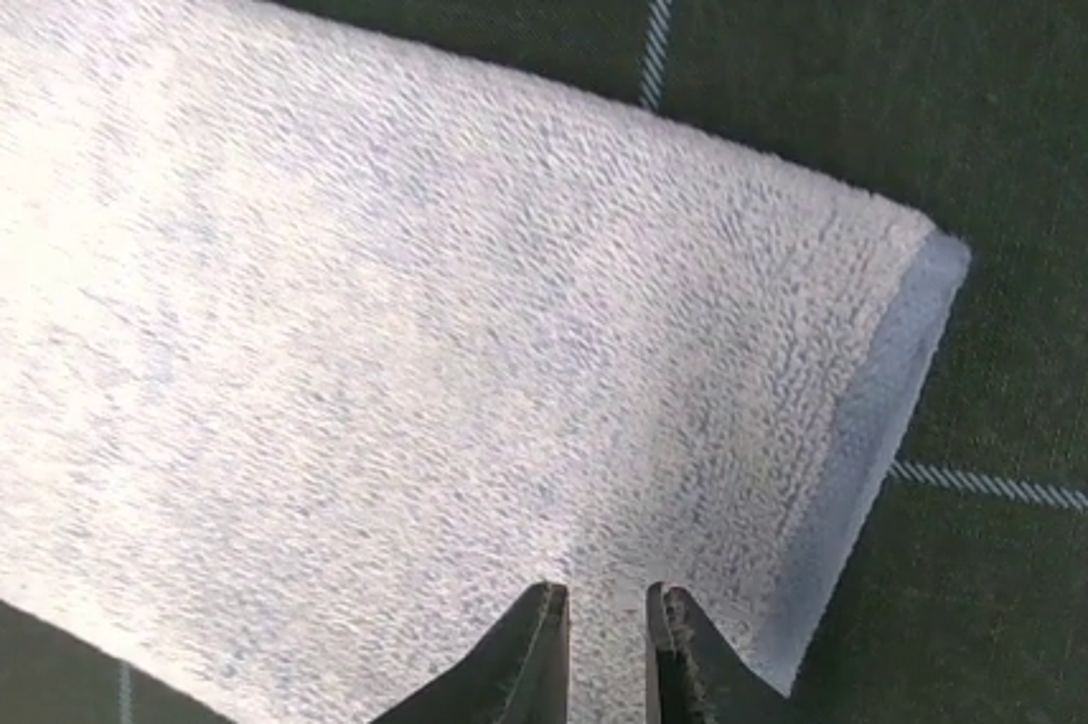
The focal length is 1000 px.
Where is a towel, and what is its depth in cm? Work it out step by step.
Location: (258, 334)
Edge pixels: (165, 679), (402, 41)
Size in pixels = √((402 - 165)² + (679 - 41)²) = 681 px
Real size ≈ 12.8 cm
Distance from the camera = focal length · real size / size in pixels = 1000 · 12.8 / 681 = 18.8 cm
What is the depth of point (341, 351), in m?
0.177
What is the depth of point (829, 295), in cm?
14.9
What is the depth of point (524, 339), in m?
0.166
